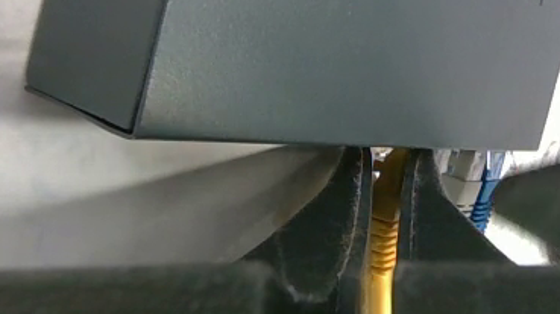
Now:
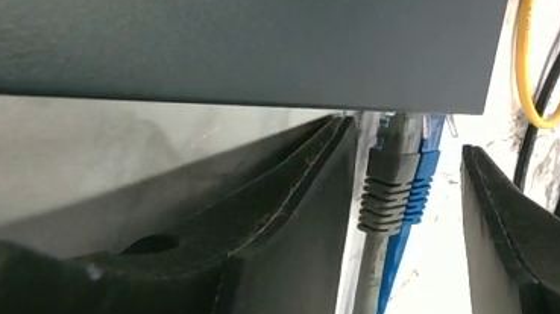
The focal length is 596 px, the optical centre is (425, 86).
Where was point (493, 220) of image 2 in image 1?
on the gripper
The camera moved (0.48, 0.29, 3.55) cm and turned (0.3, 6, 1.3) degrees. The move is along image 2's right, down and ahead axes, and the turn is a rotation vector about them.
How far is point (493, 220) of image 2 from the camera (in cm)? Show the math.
Match in image 1: it moves with the camera, so can't triangulate
Depth ≈ 9.4 cm
